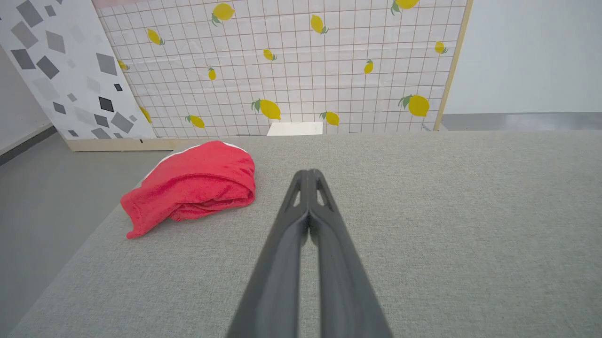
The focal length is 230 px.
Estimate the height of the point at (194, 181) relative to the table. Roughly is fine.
It's 5cm up.
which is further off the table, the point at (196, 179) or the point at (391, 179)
It's the point at (196, 179).
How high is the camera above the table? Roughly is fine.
It's 22cm up.
